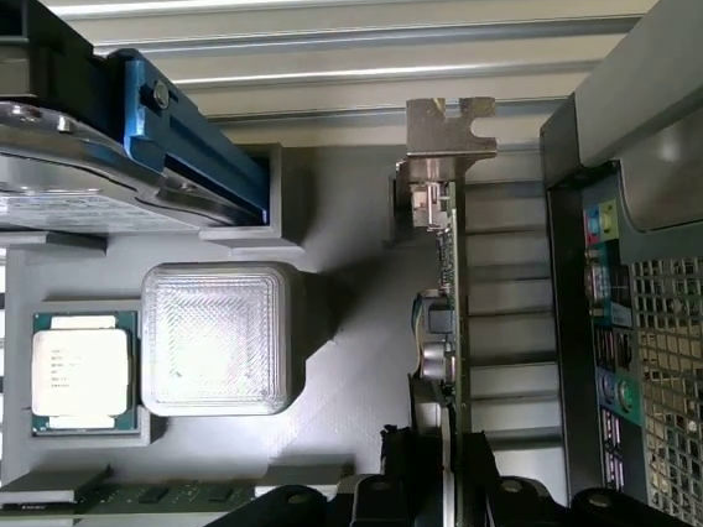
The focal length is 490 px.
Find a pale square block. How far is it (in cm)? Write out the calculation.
Pixel: (218, 337)
Edges: (140, 341), (305, 337)
Apparent size = √((305 − 140)² + (341 − 337)²) = 165 px
True size ≈ 3.0 cm
Depth = focal length × true size / apparent size = 490 × 3.0 / 165 = 8.9 cm
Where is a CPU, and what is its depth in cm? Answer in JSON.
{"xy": [81, 368], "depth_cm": 21.1}
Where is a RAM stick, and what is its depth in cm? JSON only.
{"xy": [138, 495], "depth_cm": 21.0}
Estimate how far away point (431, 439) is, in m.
0.128
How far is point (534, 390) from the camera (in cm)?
23.2
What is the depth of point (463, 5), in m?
0.243
